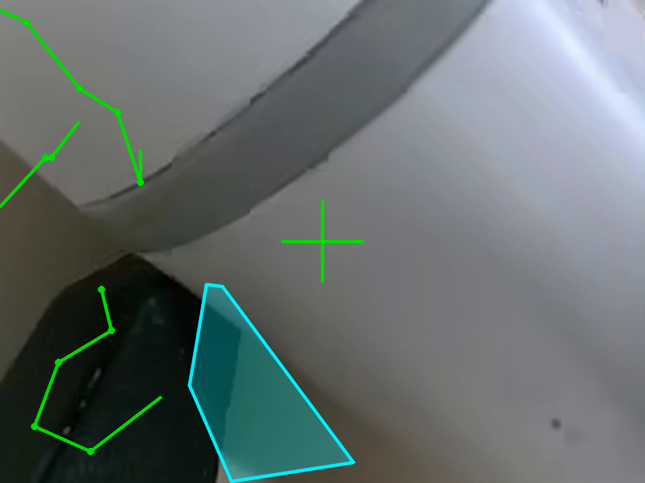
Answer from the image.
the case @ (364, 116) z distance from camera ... 7 cm
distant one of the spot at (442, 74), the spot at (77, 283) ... The spot at (77, 283)
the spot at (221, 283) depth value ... 8 cm
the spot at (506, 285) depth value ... 7 cm
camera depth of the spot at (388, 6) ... 6 cm
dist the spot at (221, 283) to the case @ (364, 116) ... 2 cm
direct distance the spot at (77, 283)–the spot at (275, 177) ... 3 cm
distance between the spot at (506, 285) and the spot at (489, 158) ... 1 cm
